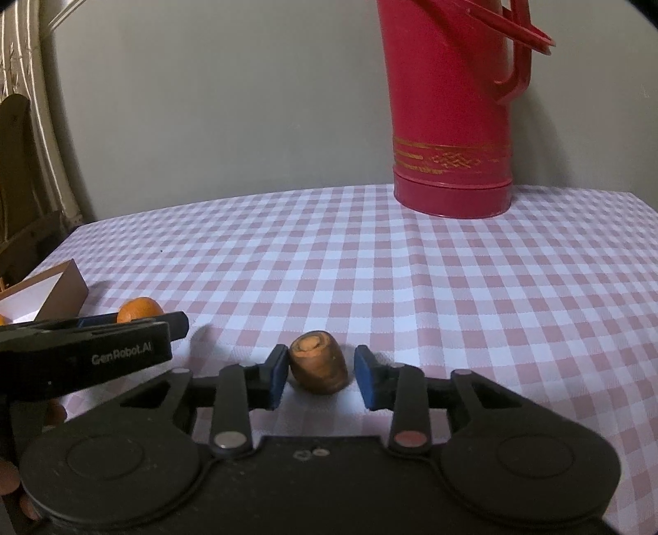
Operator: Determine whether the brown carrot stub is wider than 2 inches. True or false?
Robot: False.
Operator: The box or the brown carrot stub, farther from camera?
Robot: The box.
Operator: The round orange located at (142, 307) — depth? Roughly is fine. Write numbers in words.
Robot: Eight inches.
